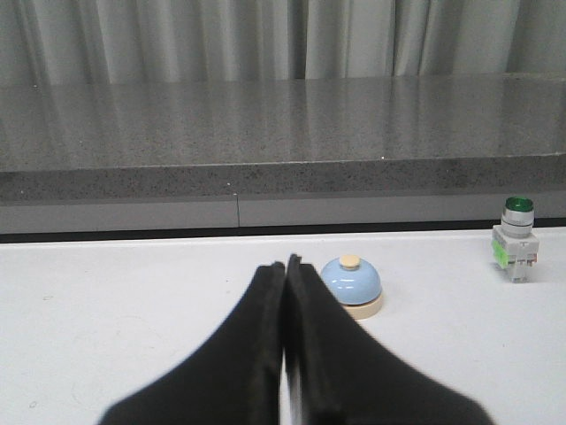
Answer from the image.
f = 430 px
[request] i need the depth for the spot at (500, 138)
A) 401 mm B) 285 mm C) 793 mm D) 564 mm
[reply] D)
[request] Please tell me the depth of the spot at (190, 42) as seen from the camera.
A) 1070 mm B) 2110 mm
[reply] A)
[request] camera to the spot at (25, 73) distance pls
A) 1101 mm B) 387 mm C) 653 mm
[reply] A)
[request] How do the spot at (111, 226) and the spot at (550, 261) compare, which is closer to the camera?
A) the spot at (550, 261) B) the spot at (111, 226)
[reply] A)
